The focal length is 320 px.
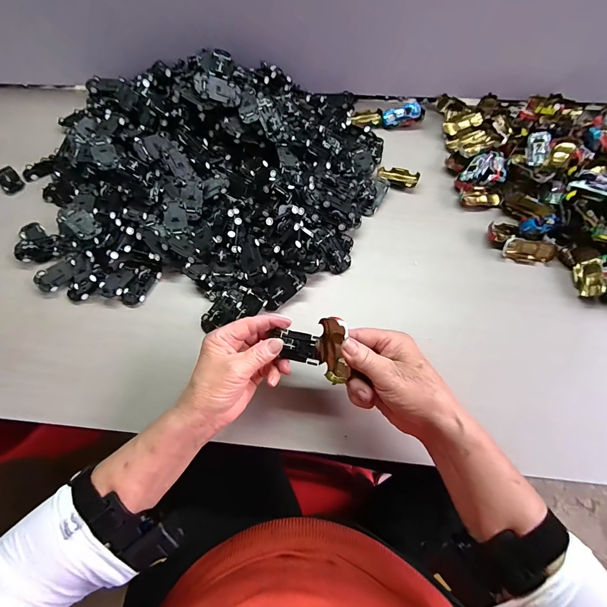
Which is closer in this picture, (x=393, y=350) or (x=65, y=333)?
(x=393, y=350)

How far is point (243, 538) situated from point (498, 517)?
276mm

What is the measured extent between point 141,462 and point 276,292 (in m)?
0.23

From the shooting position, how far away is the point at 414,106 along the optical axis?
1.777ft

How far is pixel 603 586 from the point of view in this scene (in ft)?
0.74

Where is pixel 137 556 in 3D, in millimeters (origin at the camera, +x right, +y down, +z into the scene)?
(-151, 230, 294)

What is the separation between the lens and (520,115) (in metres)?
0.52

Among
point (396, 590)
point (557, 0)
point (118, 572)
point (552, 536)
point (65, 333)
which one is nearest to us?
point (552, 536)

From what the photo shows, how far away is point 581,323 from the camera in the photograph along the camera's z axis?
423 millimetres

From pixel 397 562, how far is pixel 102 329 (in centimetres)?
45.5

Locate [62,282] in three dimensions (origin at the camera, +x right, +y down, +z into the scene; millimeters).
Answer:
(-327, -28, 438)

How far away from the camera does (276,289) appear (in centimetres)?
41.2

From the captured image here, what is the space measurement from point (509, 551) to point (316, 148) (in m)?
0.51

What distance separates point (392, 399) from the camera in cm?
27.5

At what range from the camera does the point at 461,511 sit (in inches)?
10.77

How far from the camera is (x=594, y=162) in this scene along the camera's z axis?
1.492 feet

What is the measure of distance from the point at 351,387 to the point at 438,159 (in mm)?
417

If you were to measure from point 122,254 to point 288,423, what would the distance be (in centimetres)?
32.0

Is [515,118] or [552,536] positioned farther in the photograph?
[515,118]

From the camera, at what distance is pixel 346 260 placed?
0.44 metres

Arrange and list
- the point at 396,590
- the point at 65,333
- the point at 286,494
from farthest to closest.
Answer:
the point at 286,494
the point at 65,333
the point at 396,590

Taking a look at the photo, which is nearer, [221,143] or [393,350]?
[393,350]

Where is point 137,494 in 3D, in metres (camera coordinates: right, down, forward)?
(-0.148, 0.169, 0.287)
